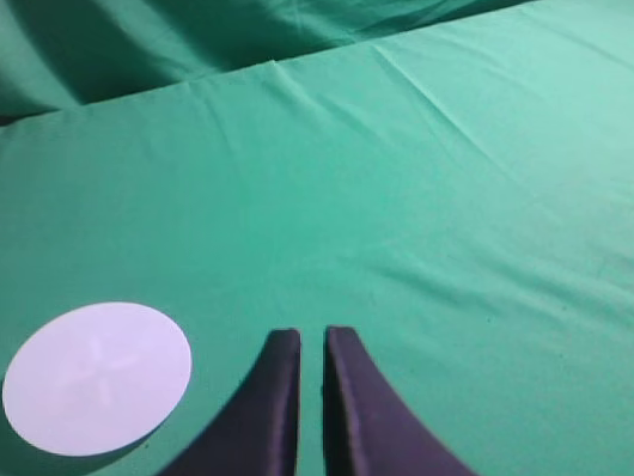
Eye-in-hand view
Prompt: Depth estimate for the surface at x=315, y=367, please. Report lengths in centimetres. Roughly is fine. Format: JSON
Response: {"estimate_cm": 39}

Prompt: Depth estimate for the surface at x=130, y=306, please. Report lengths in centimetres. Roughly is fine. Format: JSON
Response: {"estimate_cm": 43}

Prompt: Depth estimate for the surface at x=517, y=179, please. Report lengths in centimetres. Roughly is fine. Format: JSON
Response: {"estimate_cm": 52}

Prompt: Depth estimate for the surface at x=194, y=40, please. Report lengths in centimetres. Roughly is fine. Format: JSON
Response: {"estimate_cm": 72}

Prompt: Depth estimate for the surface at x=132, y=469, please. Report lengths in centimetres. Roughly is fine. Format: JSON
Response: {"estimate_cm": 35}

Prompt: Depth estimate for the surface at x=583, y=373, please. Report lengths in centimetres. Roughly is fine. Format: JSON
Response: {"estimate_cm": 38}

